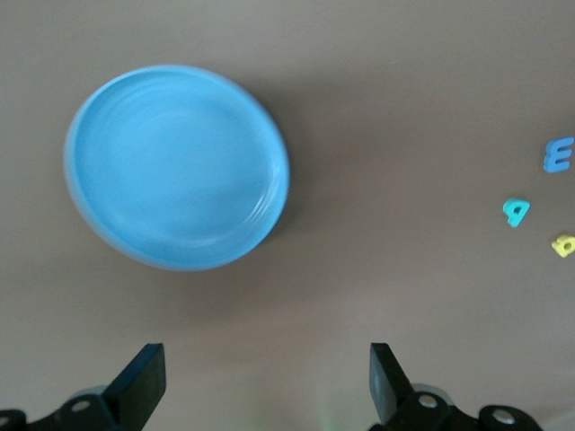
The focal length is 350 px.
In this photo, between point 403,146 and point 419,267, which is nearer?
point 403,146

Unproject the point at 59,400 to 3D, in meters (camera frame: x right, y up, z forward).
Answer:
(-0.308, -0.242, 0.462)

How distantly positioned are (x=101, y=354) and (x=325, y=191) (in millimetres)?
346

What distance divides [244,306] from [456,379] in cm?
35.3

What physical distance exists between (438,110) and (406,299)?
0.766 ft

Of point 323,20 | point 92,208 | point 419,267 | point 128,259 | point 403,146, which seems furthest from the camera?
point 419,267

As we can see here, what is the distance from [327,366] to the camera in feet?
1.590

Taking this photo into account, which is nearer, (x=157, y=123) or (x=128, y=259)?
(x=157, y=123)

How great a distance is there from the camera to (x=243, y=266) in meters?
0.398

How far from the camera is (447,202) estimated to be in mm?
388

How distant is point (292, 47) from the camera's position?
0.304 m

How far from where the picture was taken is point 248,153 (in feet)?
1.099

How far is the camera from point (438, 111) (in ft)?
1.122

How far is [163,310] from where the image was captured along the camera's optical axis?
1.359 feet

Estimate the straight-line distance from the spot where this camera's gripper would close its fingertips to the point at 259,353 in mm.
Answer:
319

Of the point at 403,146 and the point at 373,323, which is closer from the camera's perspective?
the point at 403,146

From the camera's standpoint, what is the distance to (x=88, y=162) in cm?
31.5

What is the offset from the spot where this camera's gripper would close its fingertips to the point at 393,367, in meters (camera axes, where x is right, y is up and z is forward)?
(0.048, 0.008, -0.038)

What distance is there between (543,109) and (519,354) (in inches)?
14.31

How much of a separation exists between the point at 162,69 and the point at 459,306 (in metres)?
0.444

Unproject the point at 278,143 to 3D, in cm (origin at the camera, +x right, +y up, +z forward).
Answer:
(-1.0, 6.9, 31.6)

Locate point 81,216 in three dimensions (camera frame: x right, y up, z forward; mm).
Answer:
(-213, 3, 353)

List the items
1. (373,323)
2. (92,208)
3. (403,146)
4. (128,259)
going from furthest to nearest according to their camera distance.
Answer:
(373,323)
(128,259)
(403,146)
(92,208)

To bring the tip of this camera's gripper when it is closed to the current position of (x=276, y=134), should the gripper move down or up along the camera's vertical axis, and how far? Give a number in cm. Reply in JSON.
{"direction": "up", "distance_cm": 13.8}

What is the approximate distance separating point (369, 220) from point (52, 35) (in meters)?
0.338

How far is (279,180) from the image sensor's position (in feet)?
1.111

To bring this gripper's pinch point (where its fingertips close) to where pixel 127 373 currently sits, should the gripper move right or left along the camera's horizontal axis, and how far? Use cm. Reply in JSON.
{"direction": "left", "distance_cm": 4.7}
